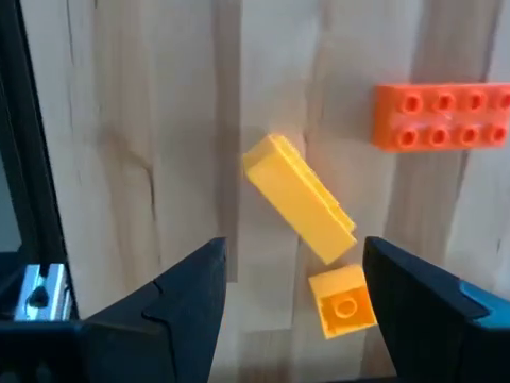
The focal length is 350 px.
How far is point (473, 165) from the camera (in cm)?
20.1
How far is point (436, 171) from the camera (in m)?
0.200
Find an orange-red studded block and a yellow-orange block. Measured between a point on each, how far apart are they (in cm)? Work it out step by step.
Orange-red studded block: pixel (445, 116), depth: about 16.5 cm
Yellow-orange block: pixel (279, 175), depth: about 16.0 cm
Difference across the image: about 8.5 cm
Depth difference = 16.5 - 16.0 = 0.5 cm
Straight-line distance = sqrt(difference across the image^2 + depth difference^2) = sqrt(8.5^2 + 0.5^2) = 8.5 cm
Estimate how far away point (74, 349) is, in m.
0.035
